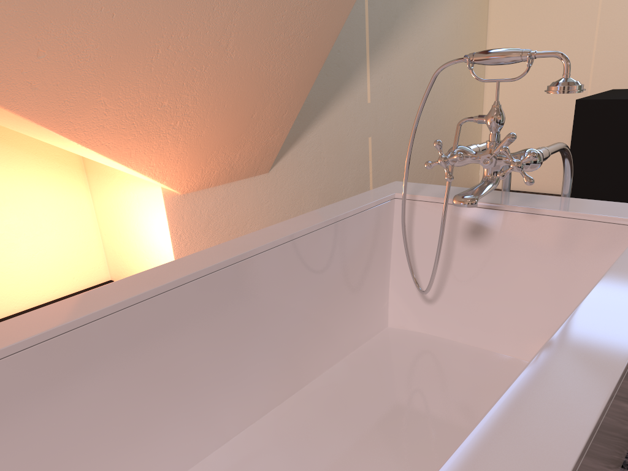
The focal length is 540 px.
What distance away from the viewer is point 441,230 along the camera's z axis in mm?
1254

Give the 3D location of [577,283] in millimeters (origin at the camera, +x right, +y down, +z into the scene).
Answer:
(614, 60, 1268)

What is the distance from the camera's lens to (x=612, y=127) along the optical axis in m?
2.73

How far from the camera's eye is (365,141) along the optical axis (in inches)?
121

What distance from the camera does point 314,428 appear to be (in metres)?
1.15

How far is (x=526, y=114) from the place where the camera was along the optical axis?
4046mm

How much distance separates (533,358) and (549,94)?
377 centimetres

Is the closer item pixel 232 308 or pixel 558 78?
pixel 232 308

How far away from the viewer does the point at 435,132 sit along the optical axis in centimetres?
371

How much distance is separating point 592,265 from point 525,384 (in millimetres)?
753

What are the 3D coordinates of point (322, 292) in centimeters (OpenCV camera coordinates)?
(2, 9, 134)

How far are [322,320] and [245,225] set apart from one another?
120cm

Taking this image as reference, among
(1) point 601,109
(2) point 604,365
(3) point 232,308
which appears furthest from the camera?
(1) point 601,109

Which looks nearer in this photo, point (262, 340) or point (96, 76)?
point (262, 340)

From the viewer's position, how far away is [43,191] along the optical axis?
2279mm

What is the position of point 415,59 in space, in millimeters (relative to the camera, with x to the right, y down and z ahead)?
(624, -1218, 3342)

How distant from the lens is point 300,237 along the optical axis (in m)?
1.24

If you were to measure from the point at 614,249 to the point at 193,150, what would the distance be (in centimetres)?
140

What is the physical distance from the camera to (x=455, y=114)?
3.89m

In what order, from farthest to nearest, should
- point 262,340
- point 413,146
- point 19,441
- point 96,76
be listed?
point 413,146 > point 96,76 > point 262,340 > point 19,441

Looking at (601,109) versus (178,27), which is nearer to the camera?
(178,27)

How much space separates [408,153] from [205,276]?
22.9 inches

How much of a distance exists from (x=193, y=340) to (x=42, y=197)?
159 centimetres
